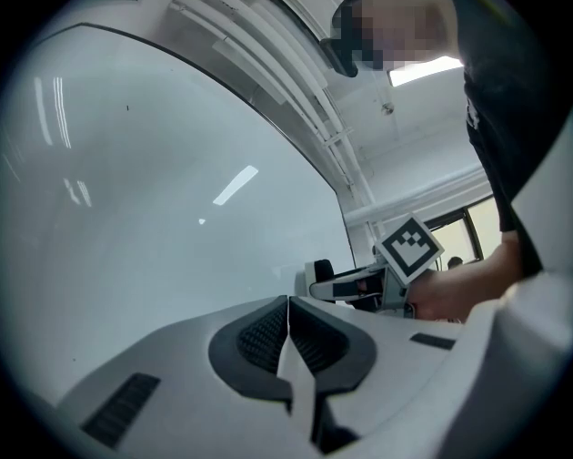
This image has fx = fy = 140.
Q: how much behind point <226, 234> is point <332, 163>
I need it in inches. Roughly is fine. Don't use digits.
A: eighty-four inches
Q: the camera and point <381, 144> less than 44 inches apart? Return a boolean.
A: false
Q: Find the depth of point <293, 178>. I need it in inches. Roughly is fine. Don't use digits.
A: fourteen inches
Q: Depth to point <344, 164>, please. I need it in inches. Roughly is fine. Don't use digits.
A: seventy-one inches
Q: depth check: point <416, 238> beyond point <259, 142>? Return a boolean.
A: false
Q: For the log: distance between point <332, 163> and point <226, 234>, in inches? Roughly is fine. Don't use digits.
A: one hundred three inches
